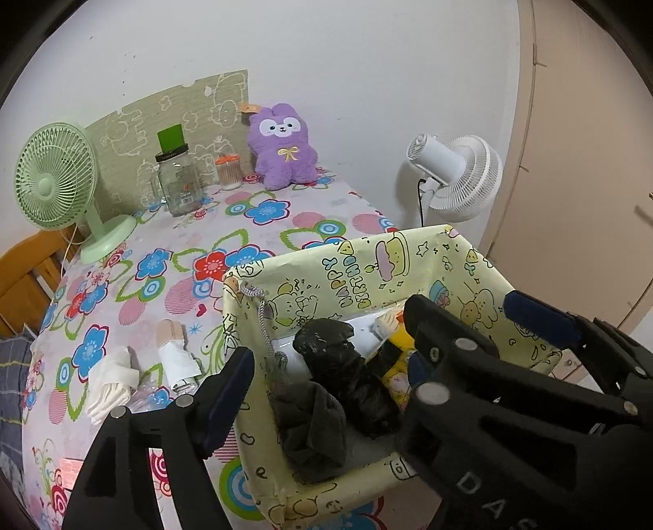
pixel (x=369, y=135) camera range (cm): 63.3
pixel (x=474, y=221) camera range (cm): 105.1
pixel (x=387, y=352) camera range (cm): 18.0
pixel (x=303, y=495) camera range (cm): 7.7
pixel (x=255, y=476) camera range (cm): 7.9
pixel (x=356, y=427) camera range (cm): 16.1
